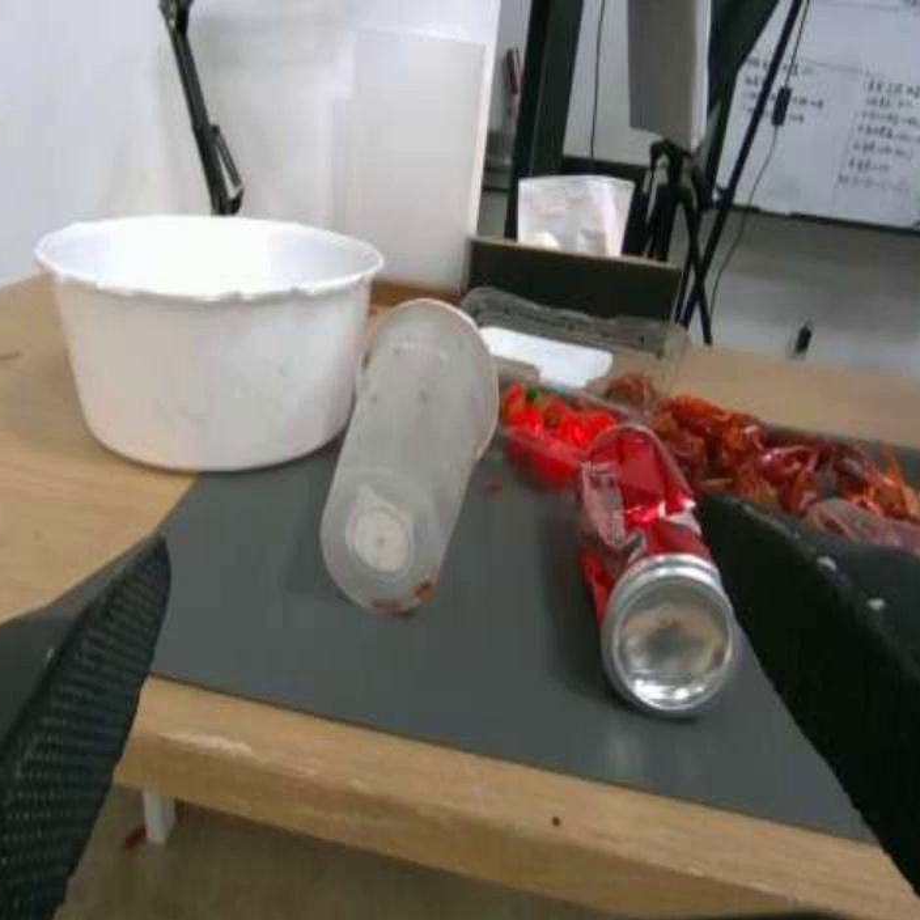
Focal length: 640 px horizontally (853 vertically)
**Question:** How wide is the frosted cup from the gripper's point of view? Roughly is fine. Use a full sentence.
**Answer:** For the frosted cup, the width is 7 cm.

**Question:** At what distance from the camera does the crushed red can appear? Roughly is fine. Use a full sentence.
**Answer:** As far as I can tell, the crushed red can is 25 cm from the camera.

